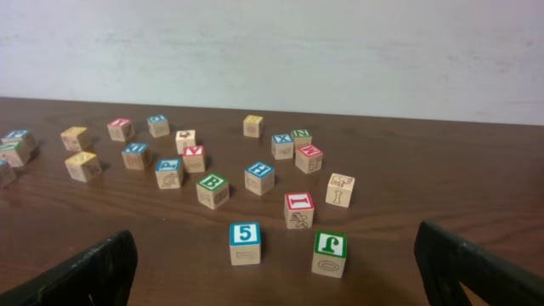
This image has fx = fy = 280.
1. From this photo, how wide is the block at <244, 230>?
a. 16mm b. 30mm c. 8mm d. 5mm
b
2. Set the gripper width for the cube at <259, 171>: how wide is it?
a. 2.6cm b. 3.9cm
b
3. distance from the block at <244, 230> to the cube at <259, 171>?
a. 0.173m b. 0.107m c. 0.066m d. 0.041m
b
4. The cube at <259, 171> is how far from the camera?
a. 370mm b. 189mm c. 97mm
a
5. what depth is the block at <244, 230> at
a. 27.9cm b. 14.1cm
a
